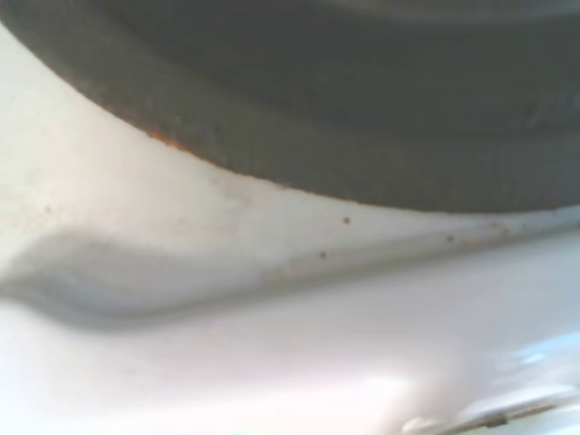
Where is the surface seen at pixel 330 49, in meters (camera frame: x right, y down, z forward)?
(0.006, -0.033, 0.106)

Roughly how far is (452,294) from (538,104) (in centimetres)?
4.3

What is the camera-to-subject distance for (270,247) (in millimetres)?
106

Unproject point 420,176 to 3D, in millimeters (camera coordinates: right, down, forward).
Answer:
(24, -9, 105)

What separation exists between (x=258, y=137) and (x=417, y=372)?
5.3 centimetres

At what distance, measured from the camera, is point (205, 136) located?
0.103 metres

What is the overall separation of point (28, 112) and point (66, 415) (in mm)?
55

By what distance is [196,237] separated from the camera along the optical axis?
0.105 metres

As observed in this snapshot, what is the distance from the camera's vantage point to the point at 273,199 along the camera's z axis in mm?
107

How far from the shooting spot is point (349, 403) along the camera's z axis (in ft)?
0.326

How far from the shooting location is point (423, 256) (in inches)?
4.14

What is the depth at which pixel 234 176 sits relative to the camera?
10.6 centimetres

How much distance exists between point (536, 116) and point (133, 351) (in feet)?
0.288

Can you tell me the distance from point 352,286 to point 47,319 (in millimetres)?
52

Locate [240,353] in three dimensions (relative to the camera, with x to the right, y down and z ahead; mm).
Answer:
(-10, 23, 94)

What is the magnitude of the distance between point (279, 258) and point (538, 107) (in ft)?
0.195

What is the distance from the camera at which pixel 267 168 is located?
0.343 feet

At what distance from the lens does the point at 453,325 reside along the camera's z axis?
98 millimetres
